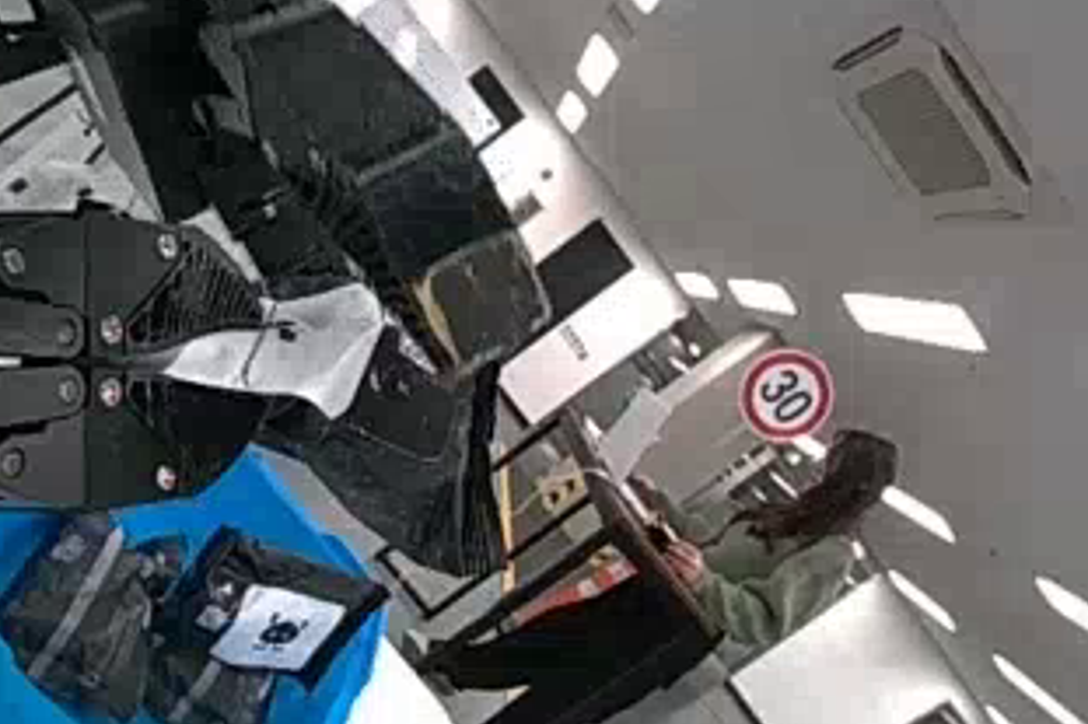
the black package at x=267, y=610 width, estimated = 7.2 cm
